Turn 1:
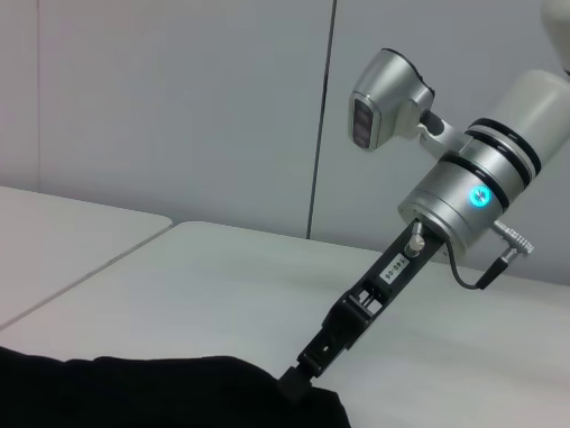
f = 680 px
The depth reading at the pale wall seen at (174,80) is 87.0 cm.
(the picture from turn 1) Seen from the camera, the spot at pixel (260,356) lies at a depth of 54.2 cm.
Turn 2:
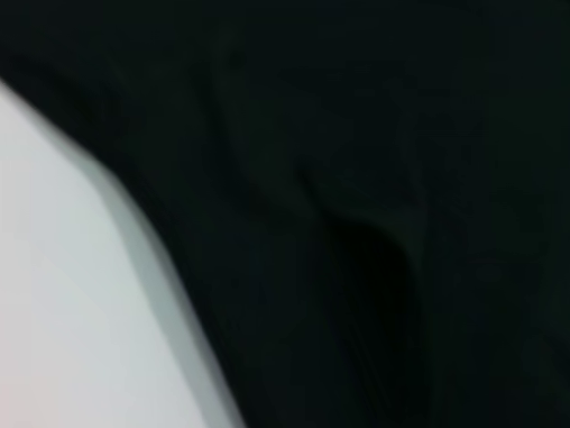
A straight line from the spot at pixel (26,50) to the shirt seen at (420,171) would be 18.7 cm long.
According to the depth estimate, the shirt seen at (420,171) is 31.5 cm from the camera.
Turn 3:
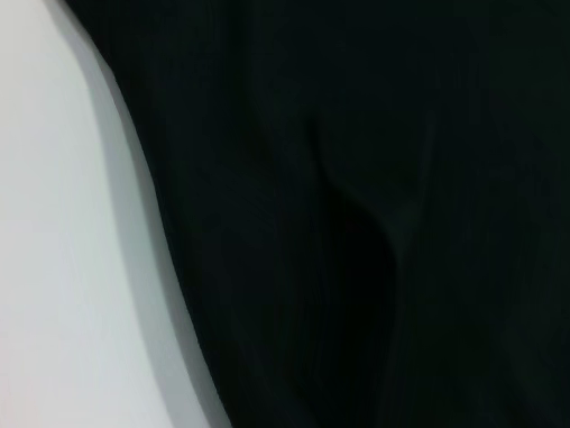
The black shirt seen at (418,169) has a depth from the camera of 28.8 cm.
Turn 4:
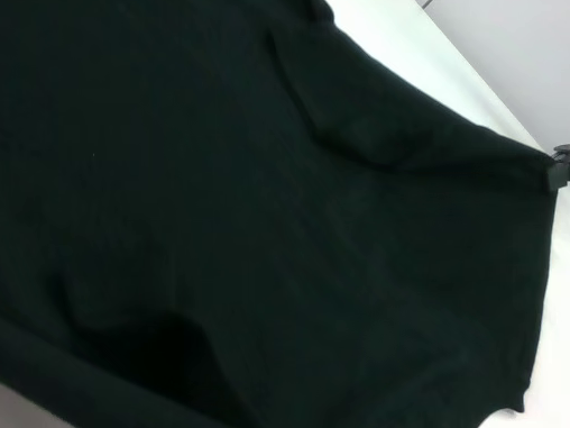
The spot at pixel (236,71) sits 46.5 cm from the camera.
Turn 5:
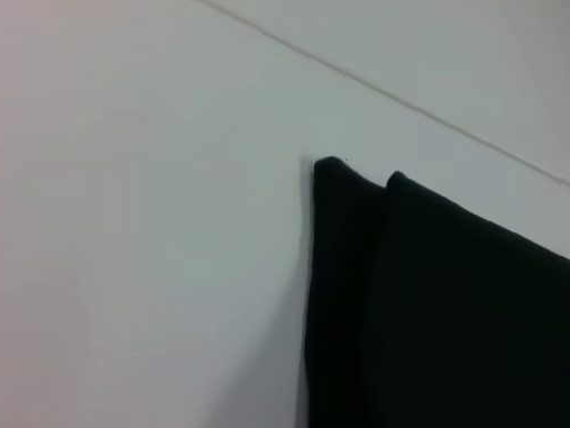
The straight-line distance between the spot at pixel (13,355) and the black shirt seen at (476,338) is 19.0 cm.
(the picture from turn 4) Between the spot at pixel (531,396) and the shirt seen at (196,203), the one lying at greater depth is the spot at pixel (531,396).
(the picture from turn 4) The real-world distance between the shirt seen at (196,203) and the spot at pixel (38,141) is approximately 8.4 cm.
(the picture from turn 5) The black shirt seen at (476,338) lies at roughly 29.8 cm from the camera.
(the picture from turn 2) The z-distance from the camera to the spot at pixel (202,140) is 29.4 cm.
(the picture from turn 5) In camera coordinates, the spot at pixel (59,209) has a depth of 23.5 cm.
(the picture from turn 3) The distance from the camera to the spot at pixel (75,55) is 24.5 cm.
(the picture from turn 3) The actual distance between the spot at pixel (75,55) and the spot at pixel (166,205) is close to 6.6 cm.
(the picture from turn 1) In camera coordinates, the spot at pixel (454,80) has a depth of 80.0 cm.
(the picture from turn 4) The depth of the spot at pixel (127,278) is 29.4 cm.
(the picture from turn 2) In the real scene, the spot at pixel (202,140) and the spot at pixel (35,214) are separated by 7.6 cm, point to point.
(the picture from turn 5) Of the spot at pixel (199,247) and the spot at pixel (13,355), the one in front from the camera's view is the spot at pixel (13,355).
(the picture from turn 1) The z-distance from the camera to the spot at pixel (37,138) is 92.7 cm.
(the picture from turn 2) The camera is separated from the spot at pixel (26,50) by 31.0 cm.
